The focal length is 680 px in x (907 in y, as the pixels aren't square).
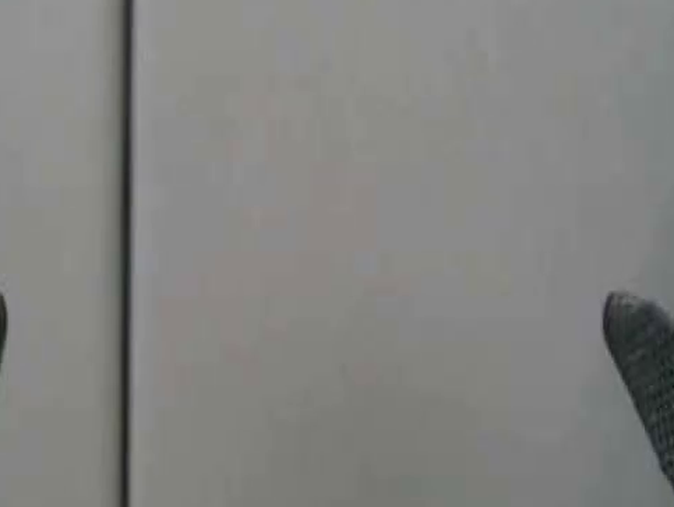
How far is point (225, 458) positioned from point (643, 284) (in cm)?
28.6

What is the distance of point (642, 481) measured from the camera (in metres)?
0.475

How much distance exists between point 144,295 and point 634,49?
315mm

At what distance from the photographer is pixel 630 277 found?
0.440 meters

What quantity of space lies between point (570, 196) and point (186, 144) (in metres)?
0.234

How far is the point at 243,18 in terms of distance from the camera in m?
0.404

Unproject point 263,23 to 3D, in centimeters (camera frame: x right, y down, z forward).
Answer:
(-4.5, -10.2, 40.5)

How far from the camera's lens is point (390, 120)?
1.373 ft

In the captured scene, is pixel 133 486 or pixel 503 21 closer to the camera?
pixel 503 21

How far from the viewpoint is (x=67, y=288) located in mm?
448

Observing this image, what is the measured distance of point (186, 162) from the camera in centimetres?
42.6

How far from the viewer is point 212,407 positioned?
1.544 ft

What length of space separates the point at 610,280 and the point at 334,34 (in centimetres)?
20.3

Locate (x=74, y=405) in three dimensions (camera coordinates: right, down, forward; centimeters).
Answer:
(-19.1, 8.3, 47.1)

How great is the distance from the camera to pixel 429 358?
1.501ft

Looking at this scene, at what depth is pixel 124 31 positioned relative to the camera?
406 mm

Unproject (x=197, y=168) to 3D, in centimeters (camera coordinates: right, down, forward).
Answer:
(-8.9, -4.1, 42.7)

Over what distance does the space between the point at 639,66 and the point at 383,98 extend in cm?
14.2

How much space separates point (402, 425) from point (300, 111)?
17.5 cm
